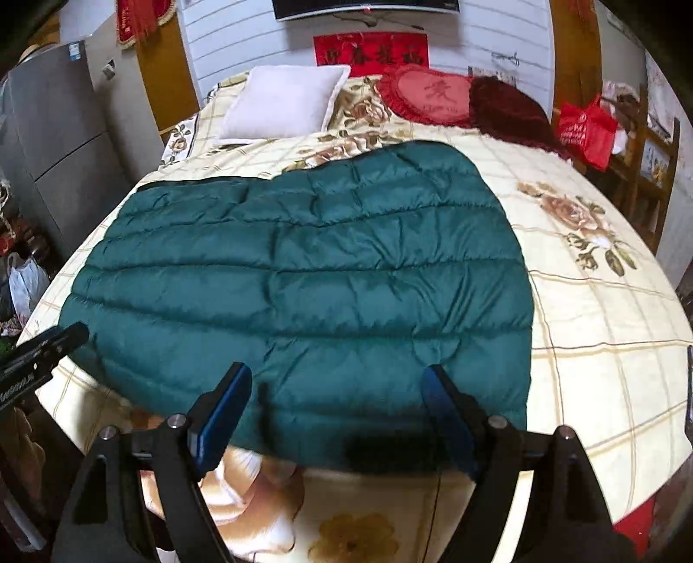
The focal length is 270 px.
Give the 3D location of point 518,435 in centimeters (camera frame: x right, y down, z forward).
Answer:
(5.7, 4.3, 5.9)

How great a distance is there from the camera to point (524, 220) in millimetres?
304

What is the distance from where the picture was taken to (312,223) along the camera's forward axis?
0.19 m

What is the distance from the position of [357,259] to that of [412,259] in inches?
1.33

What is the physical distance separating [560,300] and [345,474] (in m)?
0.26

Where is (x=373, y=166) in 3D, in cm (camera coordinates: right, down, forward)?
(3.4, -11.3, 21.2)

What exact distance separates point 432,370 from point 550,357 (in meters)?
0.16

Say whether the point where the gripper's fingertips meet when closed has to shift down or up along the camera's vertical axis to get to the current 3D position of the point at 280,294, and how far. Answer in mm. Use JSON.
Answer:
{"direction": "up", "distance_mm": 38}

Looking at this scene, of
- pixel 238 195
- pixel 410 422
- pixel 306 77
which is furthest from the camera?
pixel 306 77

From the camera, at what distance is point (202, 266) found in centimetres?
16.4

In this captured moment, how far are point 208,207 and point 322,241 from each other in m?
0.12

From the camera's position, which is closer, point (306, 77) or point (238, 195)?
point (238, 195)

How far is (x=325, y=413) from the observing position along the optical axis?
5.01 inches

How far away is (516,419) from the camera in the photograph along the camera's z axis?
0.11 m

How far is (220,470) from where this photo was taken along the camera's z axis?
6.07 inches

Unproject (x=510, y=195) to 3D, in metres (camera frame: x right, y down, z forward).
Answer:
(0.299, -0.171, 0.356)

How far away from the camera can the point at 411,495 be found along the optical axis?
0.13 m

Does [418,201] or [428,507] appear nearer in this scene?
[428,507]

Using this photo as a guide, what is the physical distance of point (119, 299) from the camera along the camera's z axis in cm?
16.5

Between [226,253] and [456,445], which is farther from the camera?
[226,253]

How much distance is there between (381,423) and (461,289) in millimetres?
85

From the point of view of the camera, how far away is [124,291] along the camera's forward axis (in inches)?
6.56

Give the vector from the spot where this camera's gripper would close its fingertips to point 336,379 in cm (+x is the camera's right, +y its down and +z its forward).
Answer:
(0.0, 0.6, 0.2)

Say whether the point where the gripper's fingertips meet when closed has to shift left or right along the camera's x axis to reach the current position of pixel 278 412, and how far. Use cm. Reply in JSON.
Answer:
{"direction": "left", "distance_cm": 3.1}

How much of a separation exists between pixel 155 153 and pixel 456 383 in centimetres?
188.9

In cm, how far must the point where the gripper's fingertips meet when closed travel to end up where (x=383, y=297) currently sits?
4.7

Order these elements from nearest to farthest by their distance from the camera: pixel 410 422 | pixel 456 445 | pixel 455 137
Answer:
pixel 456 445 < pixel 410 422 < pixel 455 137
